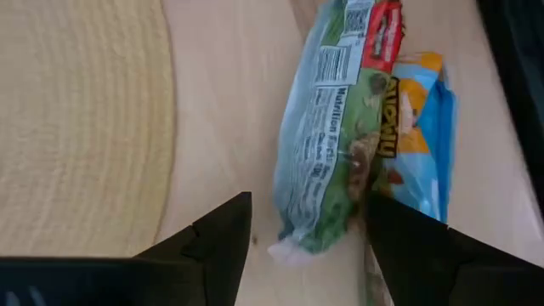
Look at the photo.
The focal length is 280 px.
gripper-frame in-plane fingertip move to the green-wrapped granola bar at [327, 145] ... right 1.1cm, up 2.2cm
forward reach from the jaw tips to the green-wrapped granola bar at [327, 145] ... 0.7cm
